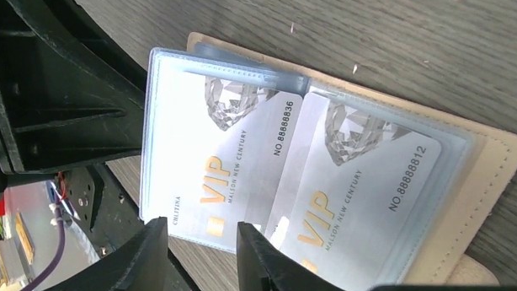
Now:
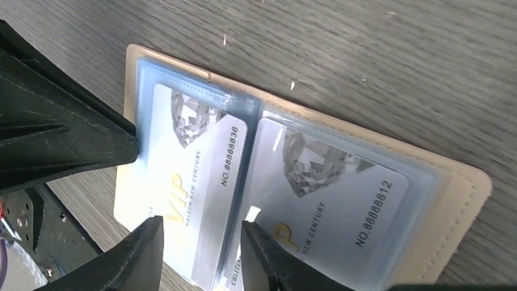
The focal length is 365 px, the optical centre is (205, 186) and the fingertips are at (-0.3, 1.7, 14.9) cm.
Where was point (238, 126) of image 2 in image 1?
[294, 100]
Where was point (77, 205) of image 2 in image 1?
[136, 187]
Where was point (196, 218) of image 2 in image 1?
[241, 193]
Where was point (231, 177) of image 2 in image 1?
[285, 147]
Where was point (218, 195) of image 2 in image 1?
[266, 167]
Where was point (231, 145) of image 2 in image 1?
[286, 118]
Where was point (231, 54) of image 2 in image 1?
[298, 41]
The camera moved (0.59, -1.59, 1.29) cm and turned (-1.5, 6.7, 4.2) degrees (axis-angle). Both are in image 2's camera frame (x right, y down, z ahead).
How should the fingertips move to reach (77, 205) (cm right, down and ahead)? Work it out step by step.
Same point in image 1: (136, 187)
Lens distortion: small
With the camera's turn undone = (136, 187) rotated by (1.5, -6.7, -4.2) degrees = (91, 184)
Parallax in y = 184 - 205 = -21 px
Pixels from centre = 184 - 186 = -2 px
Depth = (focal length * move down - pixels from centre * move ahead) / parallax = (365 * (-1.59) - (-2) * 1.29) / (-21) = (-580.35 - (-2.58)) / (-21) = -577.77 / (-21) = 27.5 cm
Right of the camera = (x - centre x) * depth / focal length = (77 - 205) * 27.5 / 365 = -9.6 cm
Down from the camera = (y - centre y) * depth / focal length = (205 - 186) * 27.5 / 365 = 1.4 cm
Offset = (right, down, depth) - fingertips = (-9.6, 1.4, 27.5) - (-0.3, 1.7, 14.9) = (-9.3, -0.3, 12.6) cm
Would the fingertips close on that exact spot? no
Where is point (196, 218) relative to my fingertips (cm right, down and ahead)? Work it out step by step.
Same point in image 1: (241, 193)
Lens distortion: small
With the camera's turn undone = (241, 193) rotated by (1.5, -6.7, -4.2) degrees = (198, 182)
Parallax in y = 182 - 218 = -36 px
Pixels from centre = 182 - 186 = -4 px
Depth = (focal length * move down - pixels from centre * move ahead) / parallax = (365 * (-1.59) - (-4) * 1.29) / (-36) = (-580.35 - (-5.16)) / (-36) = -575.19 / (-36) = 16.0 cm
Right of the camera = (x - centre x) * depth / focal length = (196 - 205) * 16.0 / 365 = -0.4 cm
Down from the camera = (y - centre y) * depth / focal length = (218 - 186) * 16.0 / 365 = 1.4 cm
Offset = (right, down, depth) - fingertips = (-0.4, 1.4, 16.0) - (-0.3, 1.7, 14.9) = (-0.1, -0.3, 1.1) cm
Would the fingertips close on that exact spot? maybe
